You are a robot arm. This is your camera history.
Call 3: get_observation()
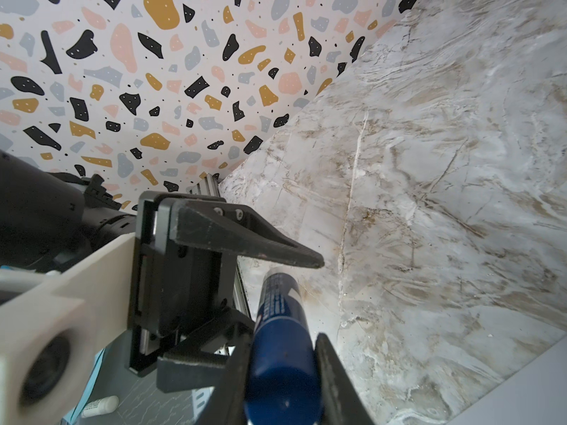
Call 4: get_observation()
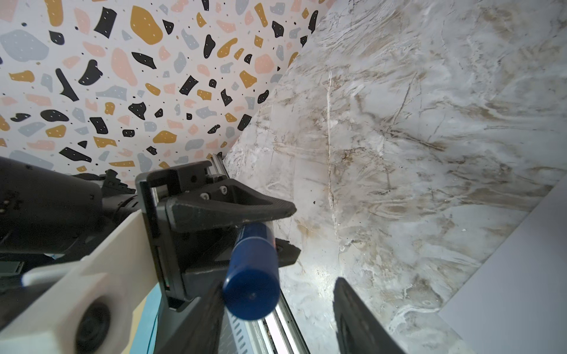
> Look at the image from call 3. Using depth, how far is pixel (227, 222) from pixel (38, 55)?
Approx. 56.5 cm
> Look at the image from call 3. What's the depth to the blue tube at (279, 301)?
Approx. 11.4 cm
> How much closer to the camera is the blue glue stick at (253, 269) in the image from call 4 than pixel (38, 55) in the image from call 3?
33.6 cm
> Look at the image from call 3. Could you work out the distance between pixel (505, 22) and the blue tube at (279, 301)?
Approx. 55.6 cm
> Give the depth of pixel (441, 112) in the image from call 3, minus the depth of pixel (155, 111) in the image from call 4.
-16.6 cm
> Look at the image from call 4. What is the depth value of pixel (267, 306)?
Approx. 8.7 cm
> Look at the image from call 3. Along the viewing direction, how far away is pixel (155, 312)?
Approx. 13.2 cm
